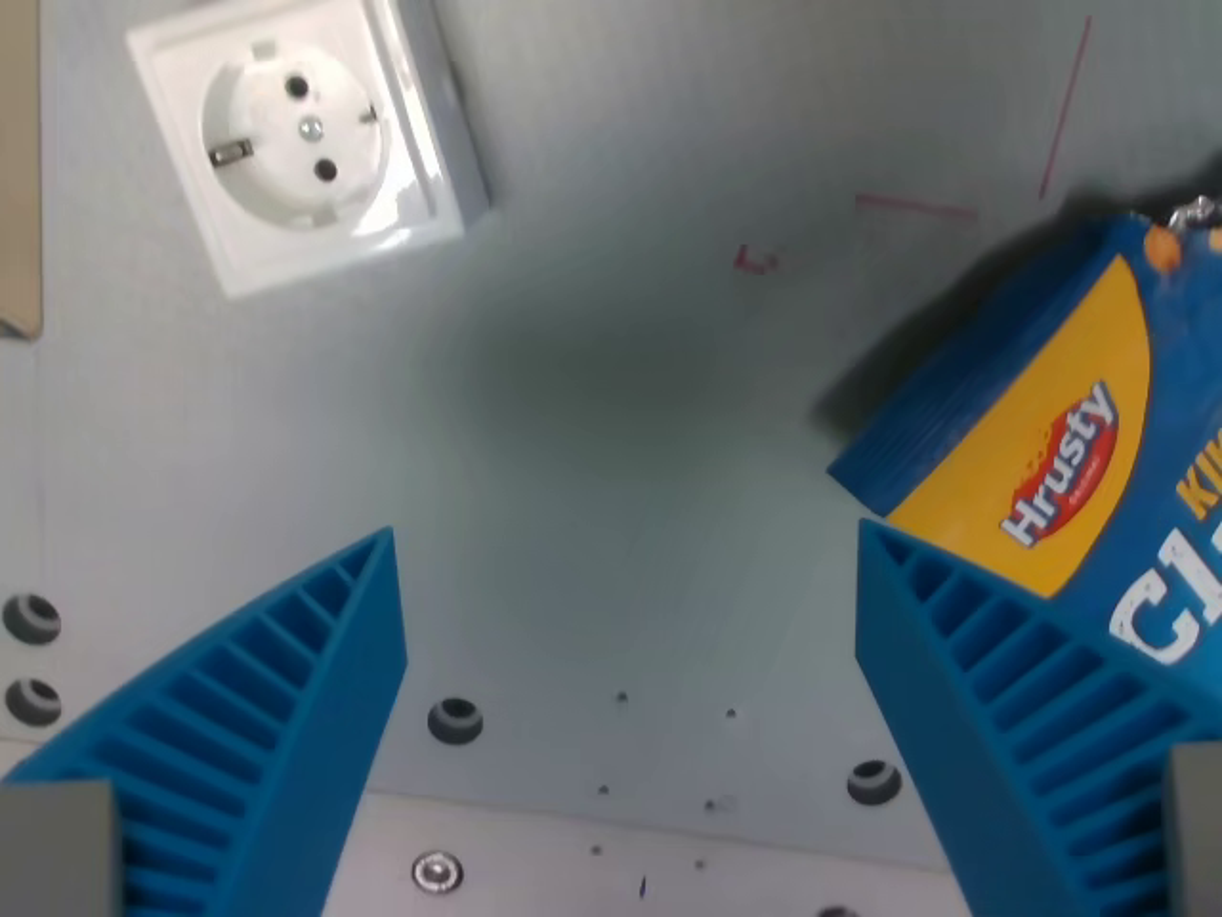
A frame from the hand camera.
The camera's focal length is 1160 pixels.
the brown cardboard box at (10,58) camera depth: 0.300 metres
